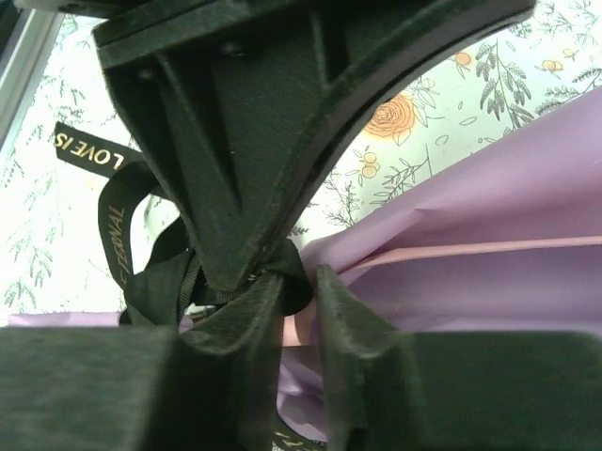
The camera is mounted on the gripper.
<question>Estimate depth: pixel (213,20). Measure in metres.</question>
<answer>0.074</answer>
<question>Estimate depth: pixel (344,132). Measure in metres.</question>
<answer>0.093</answer>
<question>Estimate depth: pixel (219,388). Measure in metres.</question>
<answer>0.049</answer>
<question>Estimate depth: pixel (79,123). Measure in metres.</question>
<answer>0.259</answer>
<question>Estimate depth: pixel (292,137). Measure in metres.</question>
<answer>0.088</answer>
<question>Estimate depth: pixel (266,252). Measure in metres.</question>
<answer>0.118</answer>
